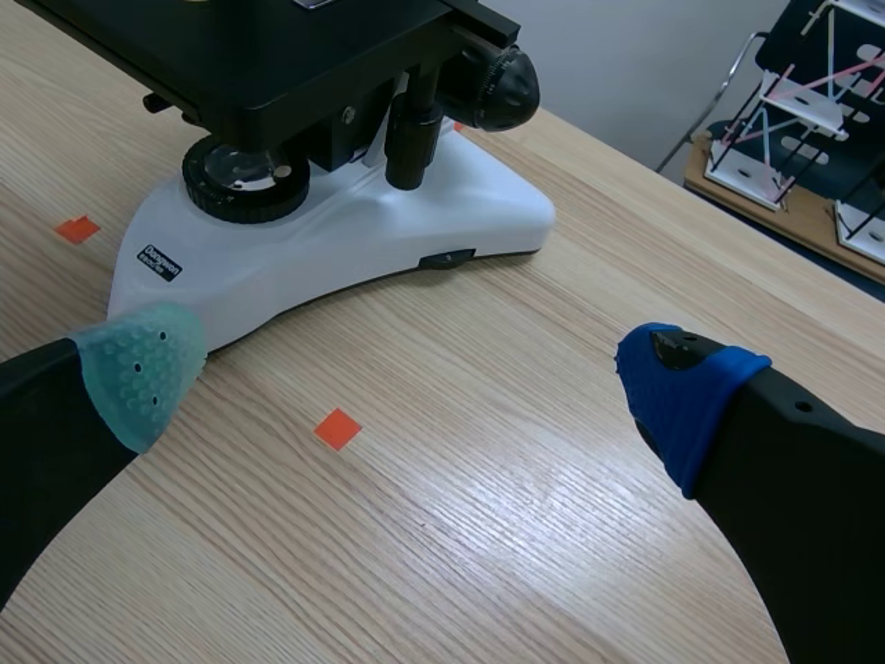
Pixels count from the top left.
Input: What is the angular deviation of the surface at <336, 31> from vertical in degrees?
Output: 87 deg.
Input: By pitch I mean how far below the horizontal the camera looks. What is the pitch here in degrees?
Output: 54 deg.
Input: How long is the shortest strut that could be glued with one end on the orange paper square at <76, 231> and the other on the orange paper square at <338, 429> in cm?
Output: 19 cm.
